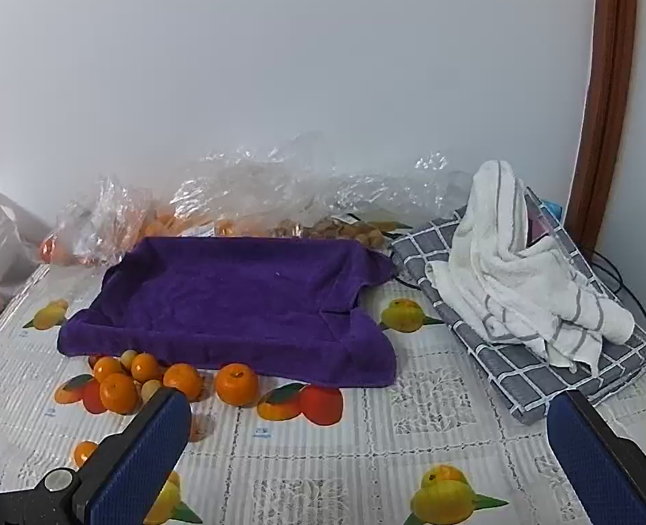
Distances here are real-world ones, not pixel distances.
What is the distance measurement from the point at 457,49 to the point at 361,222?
1.012ft

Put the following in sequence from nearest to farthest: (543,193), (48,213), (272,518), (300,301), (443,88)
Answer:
(272,518) < (300,301) < (443,88) < (543,193) < (48,213)

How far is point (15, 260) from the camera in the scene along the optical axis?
0.658 metres

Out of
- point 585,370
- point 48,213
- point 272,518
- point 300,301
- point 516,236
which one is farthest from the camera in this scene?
point 48,213

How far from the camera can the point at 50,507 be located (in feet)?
0.190

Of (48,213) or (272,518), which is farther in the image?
(48,213)

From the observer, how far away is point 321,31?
55.6 centimetres

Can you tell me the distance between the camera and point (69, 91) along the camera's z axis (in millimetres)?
605

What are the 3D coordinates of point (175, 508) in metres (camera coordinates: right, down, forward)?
(-0.128, 0.201, 0.290)

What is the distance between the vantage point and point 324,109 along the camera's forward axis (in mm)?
620

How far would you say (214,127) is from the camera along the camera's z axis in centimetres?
64.0

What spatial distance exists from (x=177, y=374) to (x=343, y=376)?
0.539 ft

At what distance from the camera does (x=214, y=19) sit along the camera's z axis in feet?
1.801

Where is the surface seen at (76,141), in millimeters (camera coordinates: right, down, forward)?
(-459, -221, 655)

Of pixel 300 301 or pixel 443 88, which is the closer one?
pixel 300 301

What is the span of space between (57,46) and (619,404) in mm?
971

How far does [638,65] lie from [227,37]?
0.638 metres

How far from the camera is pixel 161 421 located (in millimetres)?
96

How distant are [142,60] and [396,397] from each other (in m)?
0.619

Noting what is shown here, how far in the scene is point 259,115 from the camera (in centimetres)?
62.9

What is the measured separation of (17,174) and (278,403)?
2.427 feet

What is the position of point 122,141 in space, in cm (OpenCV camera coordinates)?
(-35.4, -21.0, 65.6)

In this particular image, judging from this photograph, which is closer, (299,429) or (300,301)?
(299,429)
